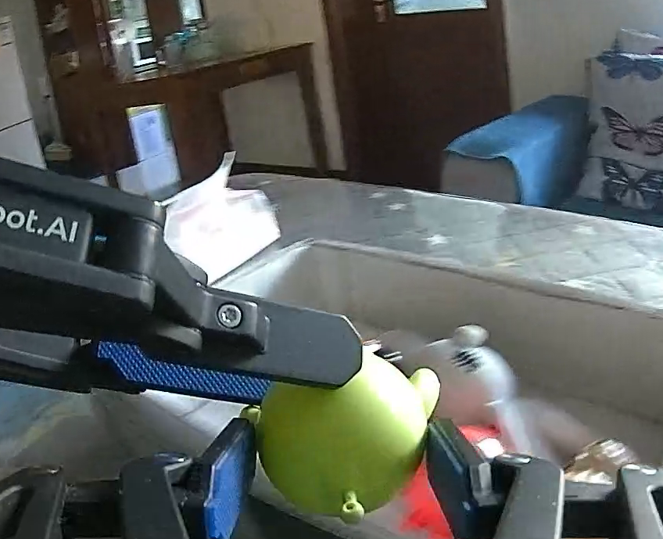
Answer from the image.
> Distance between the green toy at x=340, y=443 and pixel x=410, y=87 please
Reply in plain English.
Best guess: 2.49 meters.
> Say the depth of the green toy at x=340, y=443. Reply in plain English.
It's roughly 0.13 meters from the lens.
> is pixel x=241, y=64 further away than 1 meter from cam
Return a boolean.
True
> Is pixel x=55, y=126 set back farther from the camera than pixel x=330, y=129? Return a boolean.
True
